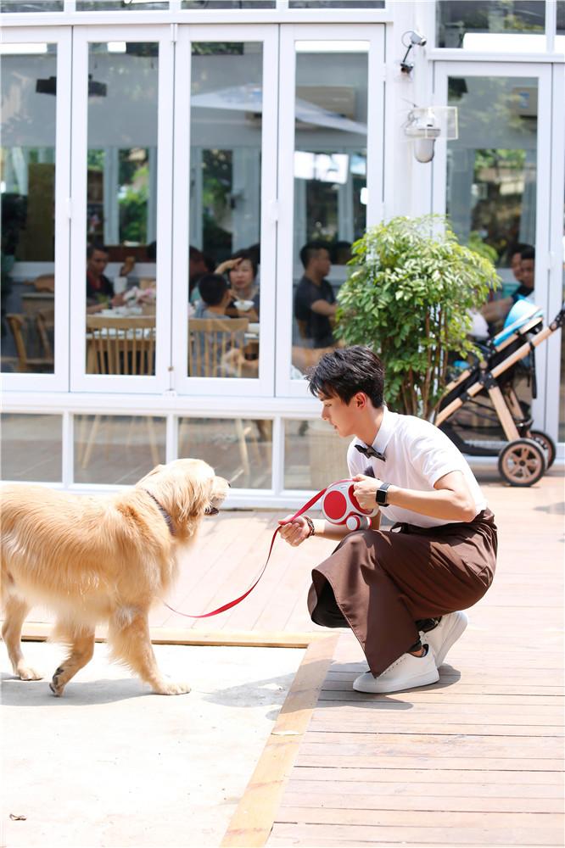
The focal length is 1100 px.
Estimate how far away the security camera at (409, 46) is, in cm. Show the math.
Edges: (420, 33), (400, 72)
Real span ≈ 26.4 cm
Apparent span = sqrt((420 - 400)^2 + (72 - 33)^2) = 44 px
Distance from the camera = focal length * real span / apparent span = 1100 * 26.4 / 44 = 660.0 cm
